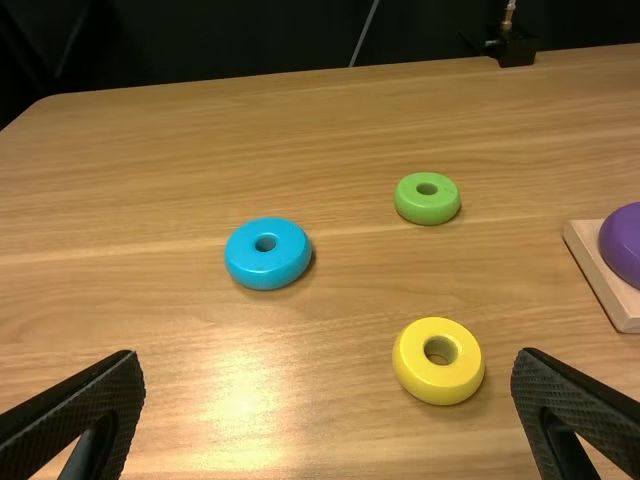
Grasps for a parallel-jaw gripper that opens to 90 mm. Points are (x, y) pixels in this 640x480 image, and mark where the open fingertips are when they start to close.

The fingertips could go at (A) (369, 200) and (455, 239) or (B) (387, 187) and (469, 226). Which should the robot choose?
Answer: B

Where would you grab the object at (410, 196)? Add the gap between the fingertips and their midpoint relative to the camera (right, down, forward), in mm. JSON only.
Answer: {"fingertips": [[380, 199], [472, 209]], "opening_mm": 74, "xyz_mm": [84, -27, 322]}

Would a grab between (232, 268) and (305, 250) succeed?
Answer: No

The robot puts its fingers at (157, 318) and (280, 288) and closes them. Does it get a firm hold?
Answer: No

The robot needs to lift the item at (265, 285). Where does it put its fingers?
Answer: [[213, 273], [323, 246]]

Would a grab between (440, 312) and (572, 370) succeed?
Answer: No

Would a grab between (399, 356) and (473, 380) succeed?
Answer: No

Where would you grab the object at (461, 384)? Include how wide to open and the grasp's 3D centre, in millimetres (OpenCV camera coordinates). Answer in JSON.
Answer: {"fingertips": [[376, 348], [500, 389]], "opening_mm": 69, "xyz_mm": [62, 73, 217]}

